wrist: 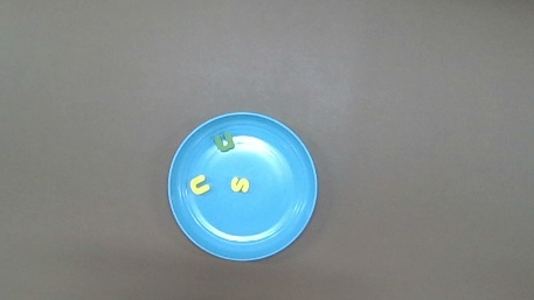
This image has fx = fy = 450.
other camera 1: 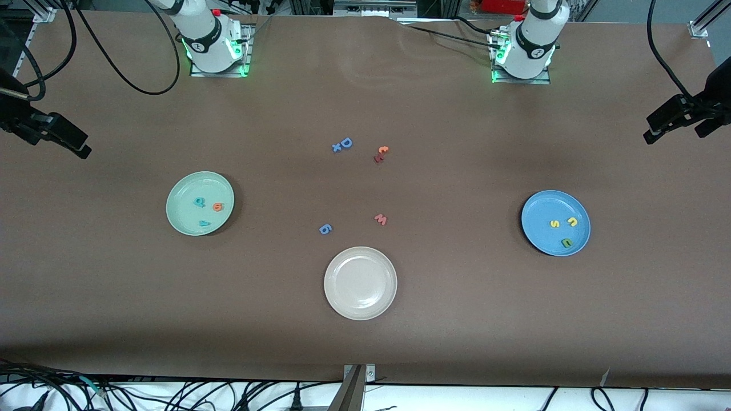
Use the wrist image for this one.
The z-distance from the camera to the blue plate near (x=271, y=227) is 62.0 centimetres.
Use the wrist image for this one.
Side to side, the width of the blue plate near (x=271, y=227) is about 19.9 centimetres.
